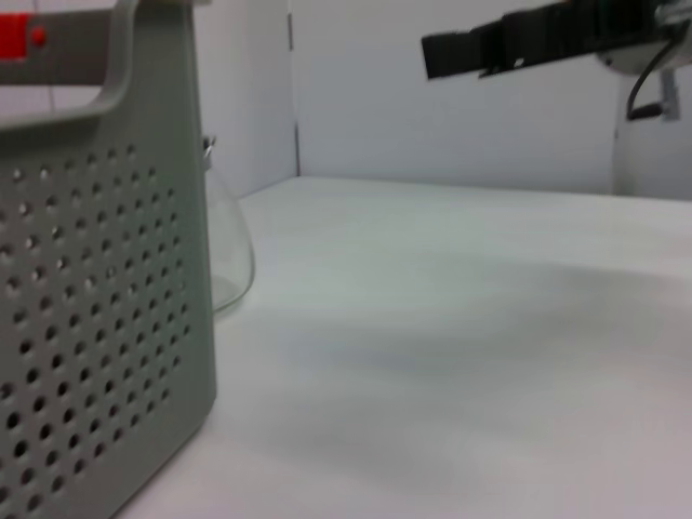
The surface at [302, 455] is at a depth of 30.0 cm.
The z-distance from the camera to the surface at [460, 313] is 44.5 cm.
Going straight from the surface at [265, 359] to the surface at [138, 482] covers 13.3 cm.
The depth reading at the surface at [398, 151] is 84.8 cm.
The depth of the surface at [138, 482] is 26.6 cm.
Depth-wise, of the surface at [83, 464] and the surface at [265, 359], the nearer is the surface at [83, 464].
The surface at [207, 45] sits 69.4 cm from the camera.
